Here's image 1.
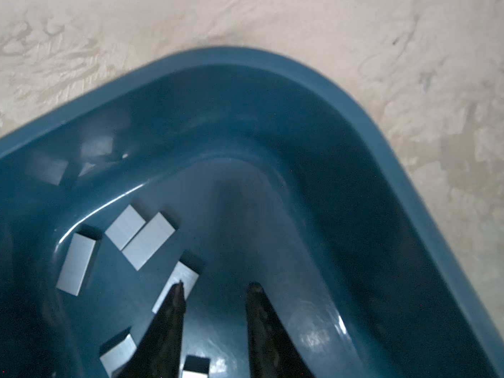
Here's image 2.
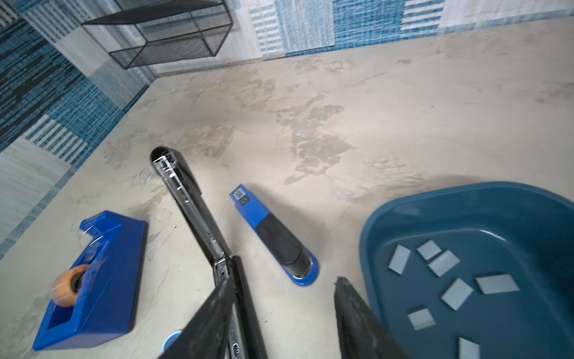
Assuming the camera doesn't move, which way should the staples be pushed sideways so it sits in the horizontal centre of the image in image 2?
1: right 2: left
2
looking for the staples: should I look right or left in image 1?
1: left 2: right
1
